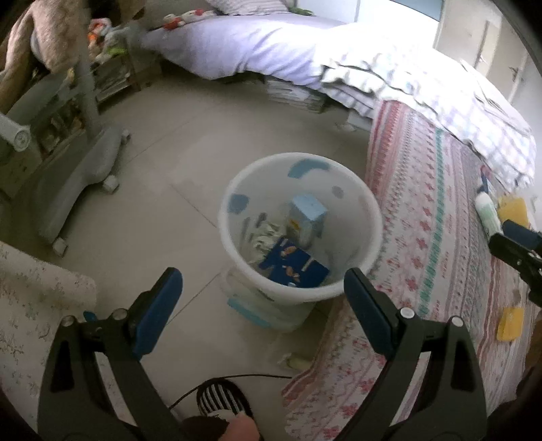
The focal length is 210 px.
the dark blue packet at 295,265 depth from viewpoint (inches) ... 12.6
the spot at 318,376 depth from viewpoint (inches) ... 6.6
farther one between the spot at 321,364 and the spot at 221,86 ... spot at 221,86
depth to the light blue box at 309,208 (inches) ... 11.5
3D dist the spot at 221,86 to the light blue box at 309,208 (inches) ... 40.6
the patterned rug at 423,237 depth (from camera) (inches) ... 7.8
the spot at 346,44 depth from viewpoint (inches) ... 13.8
